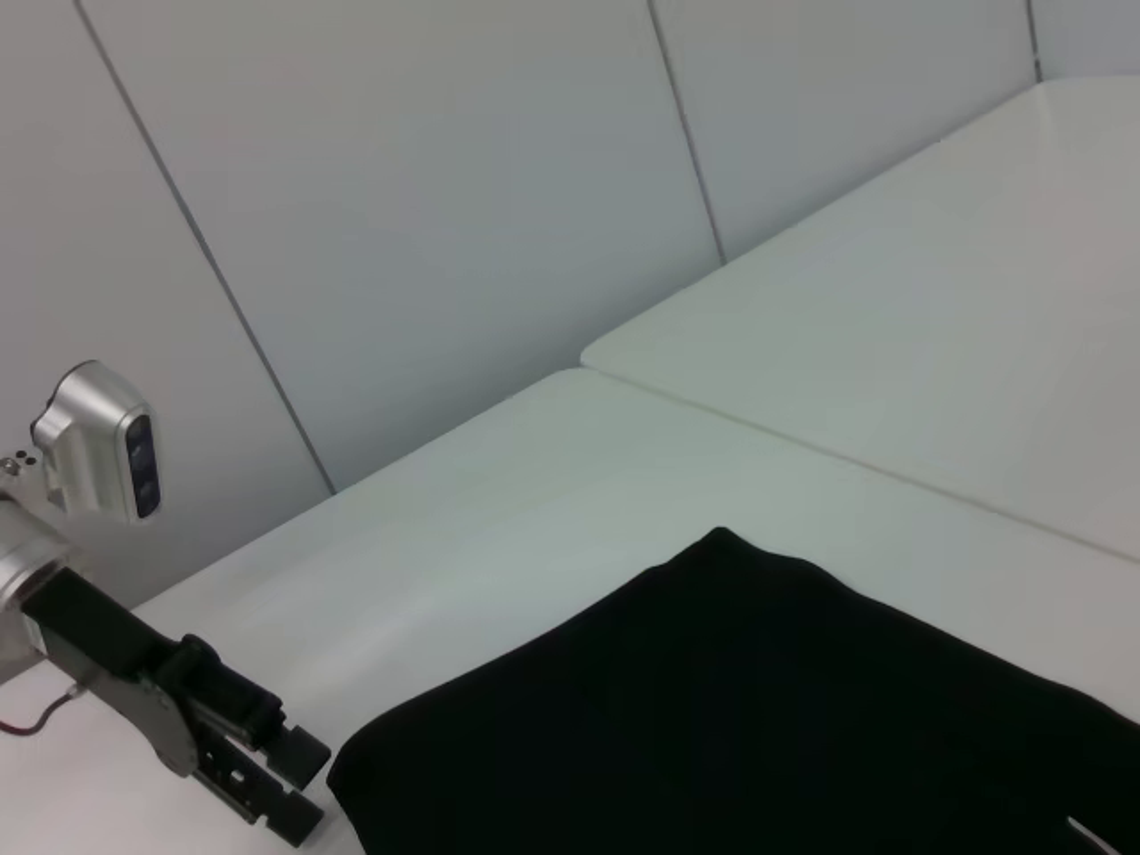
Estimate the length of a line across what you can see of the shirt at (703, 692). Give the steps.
True size ≈ 29.3 cm
Opposite edges: (428, 692), (1078, 692)
Apparent size = 1078 - 428 = 650 px
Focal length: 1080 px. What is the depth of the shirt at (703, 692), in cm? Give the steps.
Depth = focal length * true size / apparent size = 1080 * 29.3 / 650 = 48.7 cm
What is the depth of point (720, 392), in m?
0.72
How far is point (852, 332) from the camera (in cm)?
73.1
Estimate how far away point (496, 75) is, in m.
0.81
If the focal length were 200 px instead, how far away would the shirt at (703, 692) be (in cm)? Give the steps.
Depth = focal length * true size / apparent size = 200 * 29.3 / 650 = 9.0 cm
